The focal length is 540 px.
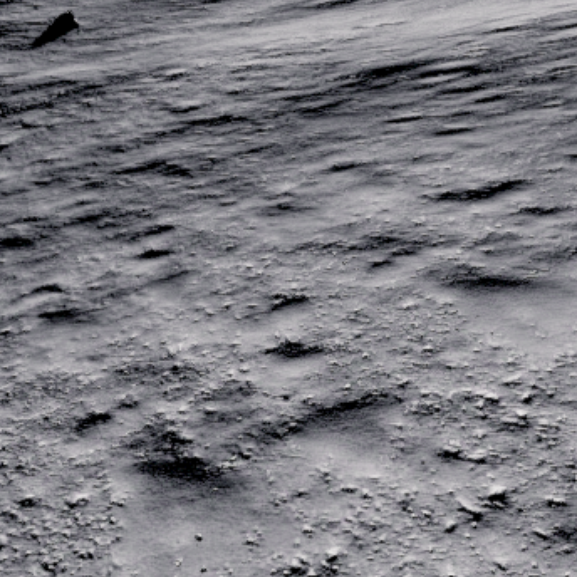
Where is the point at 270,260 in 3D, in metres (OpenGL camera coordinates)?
(-0.30, 0.38, -8.06)

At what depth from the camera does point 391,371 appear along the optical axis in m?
5.46

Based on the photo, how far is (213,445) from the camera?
195 inches

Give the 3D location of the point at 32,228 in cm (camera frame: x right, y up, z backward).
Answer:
(-563, 128, -1136)

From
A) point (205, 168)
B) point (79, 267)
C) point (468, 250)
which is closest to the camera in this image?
point (468, 250)

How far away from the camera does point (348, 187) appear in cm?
1000

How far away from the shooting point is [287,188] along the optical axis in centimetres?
1054

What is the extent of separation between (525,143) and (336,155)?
3.48 meters

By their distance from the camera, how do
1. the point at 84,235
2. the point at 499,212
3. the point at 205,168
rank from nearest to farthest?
1. the point at 499,212
2. the point at 84,235
3. the point at 205,168

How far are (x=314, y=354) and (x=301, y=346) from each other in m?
0.24

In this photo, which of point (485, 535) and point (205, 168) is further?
point (205, 168)

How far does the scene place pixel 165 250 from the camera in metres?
9.14

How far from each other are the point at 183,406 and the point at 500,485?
9.98 feet

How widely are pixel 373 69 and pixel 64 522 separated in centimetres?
1658

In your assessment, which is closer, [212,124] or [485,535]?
[485,535]

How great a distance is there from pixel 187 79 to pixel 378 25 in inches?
351

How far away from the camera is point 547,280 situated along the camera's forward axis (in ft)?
20.9

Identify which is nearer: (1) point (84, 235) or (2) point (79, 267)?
(2) point (79, 267)

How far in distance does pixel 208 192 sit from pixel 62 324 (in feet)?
15.6

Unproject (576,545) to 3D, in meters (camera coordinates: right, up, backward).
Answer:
(1.89, -1.72, -3.64)

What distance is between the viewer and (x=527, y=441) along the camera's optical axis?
14.6 ft

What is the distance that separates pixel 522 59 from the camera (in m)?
15.1

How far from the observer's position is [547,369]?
5140mm
